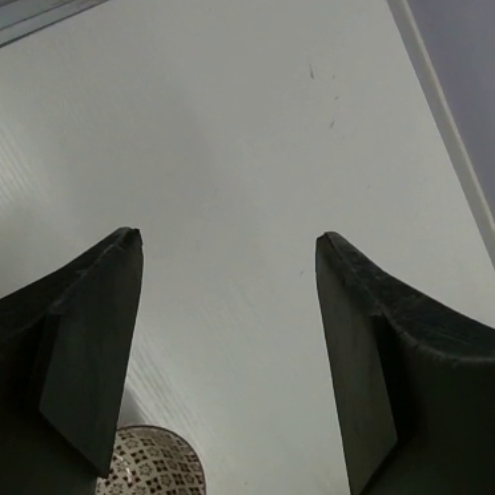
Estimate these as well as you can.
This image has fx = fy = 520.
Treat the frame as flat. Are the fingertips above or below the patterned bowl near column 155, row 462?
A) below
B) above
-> B) above
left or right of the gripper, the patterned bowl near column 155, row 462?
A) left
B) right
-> A) left
